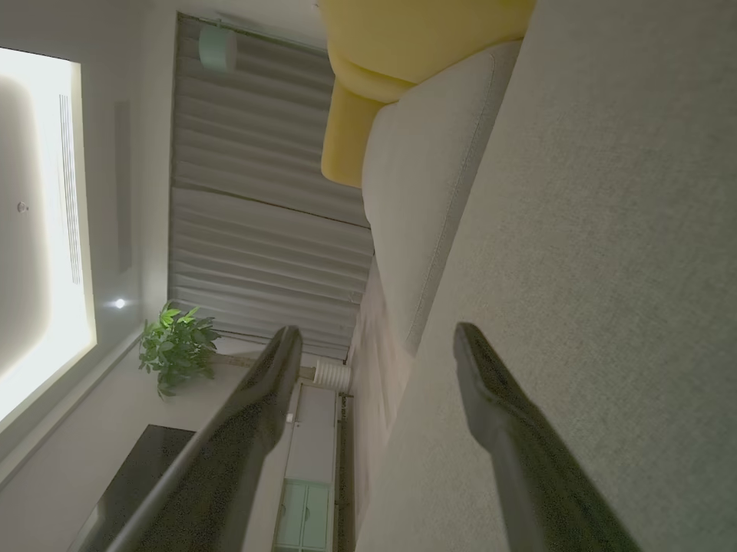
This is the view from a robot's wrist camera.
**Question:** Who is nearer to the camera, the spot at x=421, y=295 or the spot at x=139, y=152?
**Answer:** the spot at x=421, y=295

**Question:** Is the spot at x=34, y=115 further away from the camera than the spot at x=213, y=337?
**Answer:** no

**Question:** Depth estimate for the spot at x=153, y=392, please. Measure in feet. Round it. Say it as you would aloud.
**Answer:** eleven feet

**Question:** How much more remote from the camera is the spot at x=113, y=233 than the spot at x=623, y=202, in feet? Round it. Say it as you would aloud.
**Answer:** eleven feet

**Question:** What is the distance between the spot at x=34, y=115 and the spot at x=623, y=202, measured point to point, in feet? Round it. Say it as you would aloud.
**Answer:** ten feet

